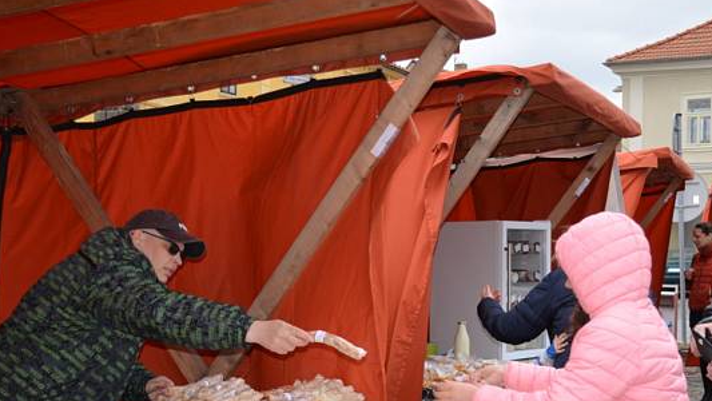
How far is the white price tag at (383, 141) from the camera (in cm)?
455.7
